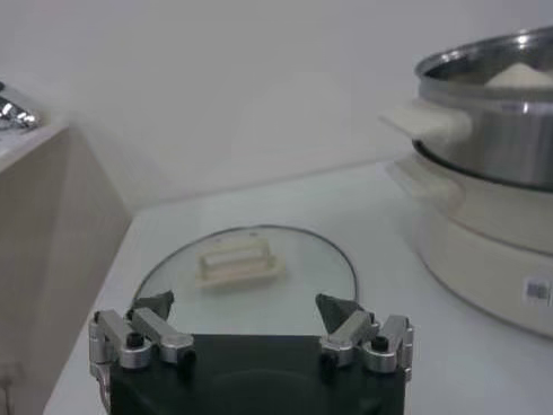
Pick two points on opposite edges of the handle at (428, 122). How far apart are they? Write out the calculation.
Actual size ≈ 7.7 cm
Edges: (388, 111), (470, 135)
Apparent size = √((470 − 388)² + (135 − 111)²) = 85 px
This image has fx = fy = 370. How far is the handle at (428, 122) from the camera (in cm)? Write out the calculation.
Distance from the camera = focal length × actual size / apparent size = 370 × 7.7 / 85 = 33.5 cm
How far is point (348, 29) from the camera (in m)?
0.607
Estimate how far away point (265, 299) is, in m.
0.441
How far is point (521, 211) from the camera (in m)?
0.285
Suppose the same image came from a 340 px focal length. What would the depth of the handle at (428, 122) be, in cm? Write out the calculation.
Distance from the camera = focal length × actual size / apparent size = 340 × 7.7 / 85 = 30.8 cm
